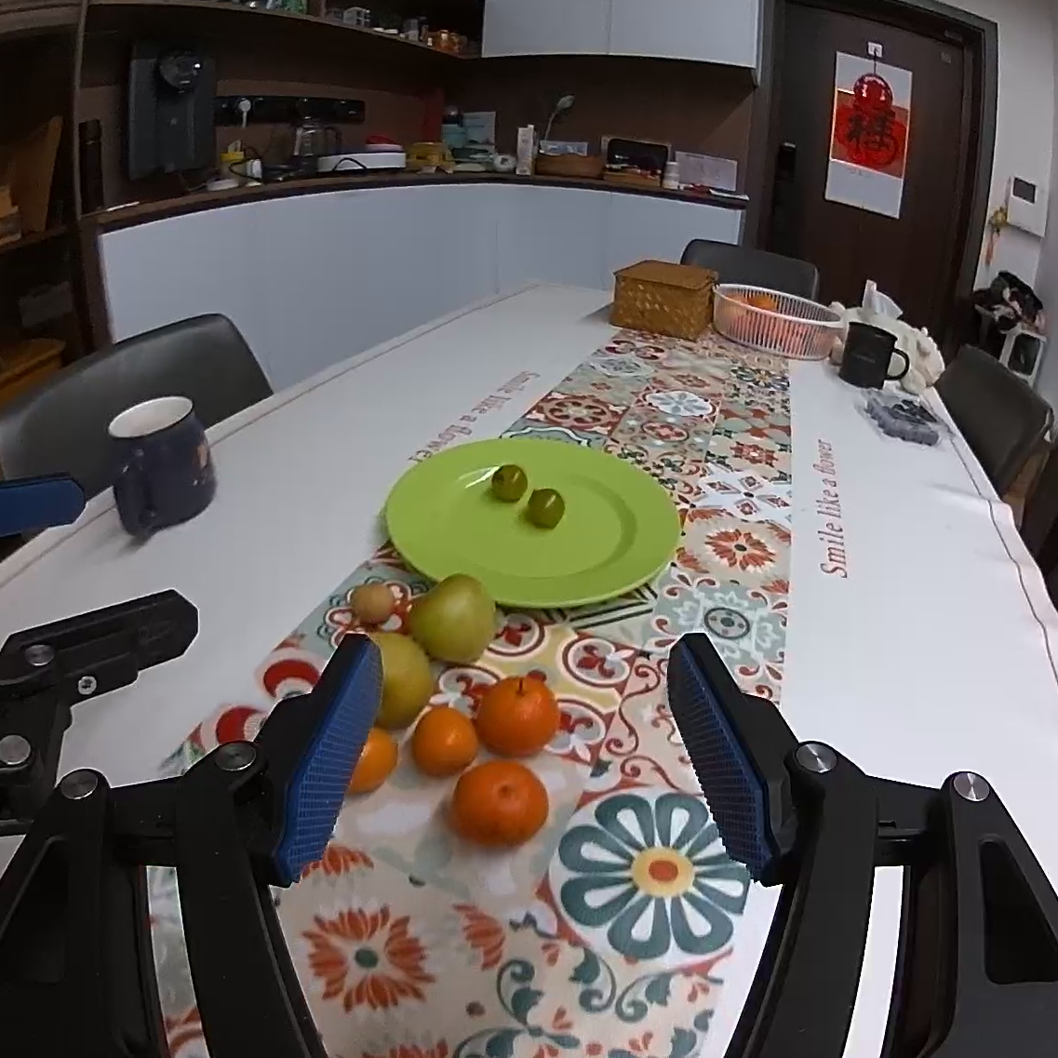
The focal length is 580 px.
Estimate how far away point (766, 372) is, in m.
0.820
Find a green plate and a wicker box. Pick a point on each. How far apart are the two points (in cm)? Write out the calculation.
Green plate: pixel (617, 535), depth ≈ 42.7 cm
Wicker box: pixel (668, 300), depth ≈ 91.5 cm
Difference across the image ≈ 39.4 cm
Depth difference = 91.5 - 42.7 = 48.8 cm
Straight-line distance = √(difference across the image² + depth difference²) = √(39.4² + 48.8²) = 62.7 cm
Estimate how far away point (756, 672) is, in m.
0.321
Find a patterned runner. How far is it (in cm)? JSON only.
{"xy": [586, 942], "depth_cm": 18.4}
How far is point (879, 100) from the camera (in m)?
1.574
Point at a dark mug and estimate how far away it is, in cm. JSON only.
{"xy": [162, 455], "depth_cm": 38.3}
